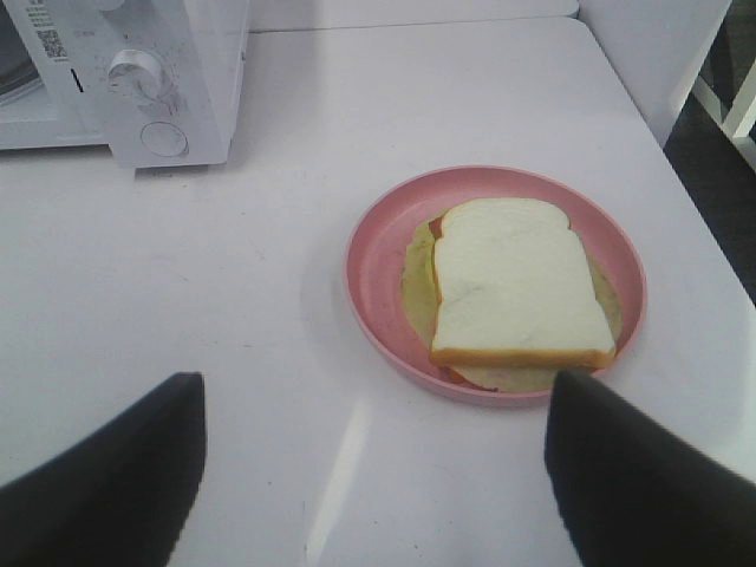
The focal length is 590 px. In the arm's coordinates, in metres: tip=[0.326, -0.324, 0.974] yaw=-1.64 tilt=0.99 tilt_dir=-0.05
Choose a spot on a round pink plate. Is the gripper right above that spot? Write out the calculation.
Round pink plate: at (375, 254)
Where the gripper would land: below the image
Offset right in the image ≈ -0.003 m
Offset up in the image ≈ 0.224 m
Image right, in the arm's axes = (cos(yaw), sin(yaw)) = (cos(-1.64), sin(-1.64)) = (-0.069, -0.998)
Image up, in the arm's axes = (-sin(yaw), cos(yaw)) = (0.998, -0.069)
Move = offset right × image right + offset up × image up = -0.003 × (-0.069, -0.998) + 0.224 × (0.998, -0.069) = (0.224, -0.012) m
Goal = tip + move = (0.326, -0.324) + (0.224, -0.012) = (0.550, -0.336) m
Distance to move = √(0.224² + (-0.012)²) = 0.224 m
Lined up (within 0.02 m)? 0.224 ≥ 0.02, so no
